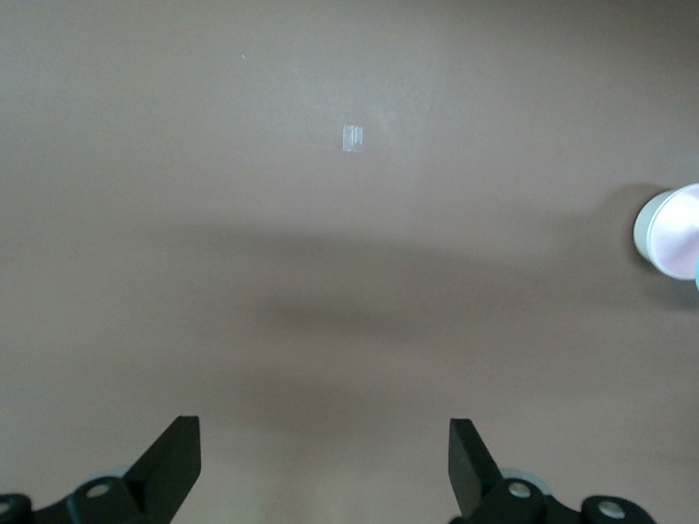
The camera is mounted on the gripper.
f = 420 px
the depth at point (69, 294), in centimetres? Tell me briefly.
=> Maybe 57.6 centimeters.
what depth is point (139, 295) at
I need it in centimetres. Answer in a sentence.
=> Its depth is about 57.8 centimeters.
Which object has the greater depth, point (485, 49) or point (469, 463)? Answer in a sentence.
=> Point (485, 49) sits farther back.
Would point (143, 116) be farther from the viewpoint than point (243, 467)? Reply YES or NO.
=> NO
